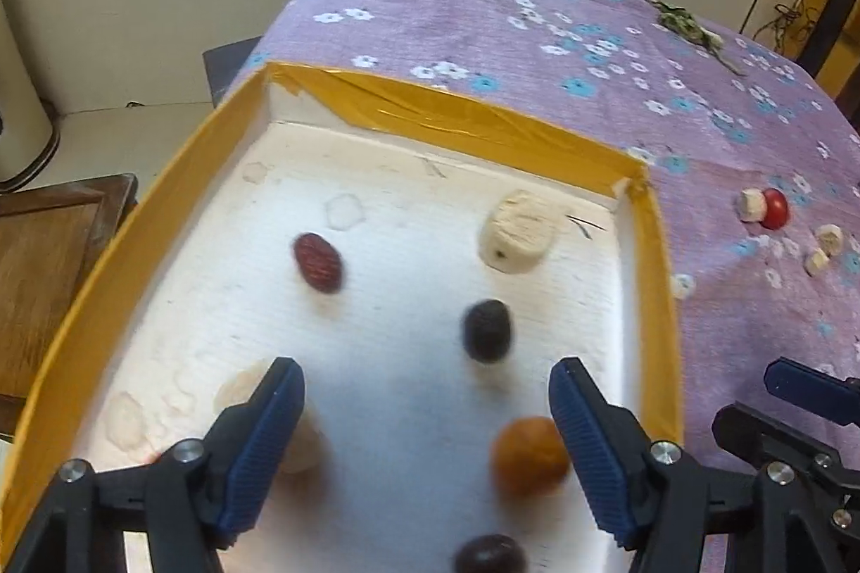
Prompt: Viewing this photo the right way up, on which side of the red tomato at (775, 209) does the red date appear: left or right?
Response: left

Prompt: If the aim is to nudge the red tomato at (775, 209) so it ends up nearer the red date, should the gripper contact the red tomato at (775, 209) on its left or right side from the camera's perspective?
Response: right

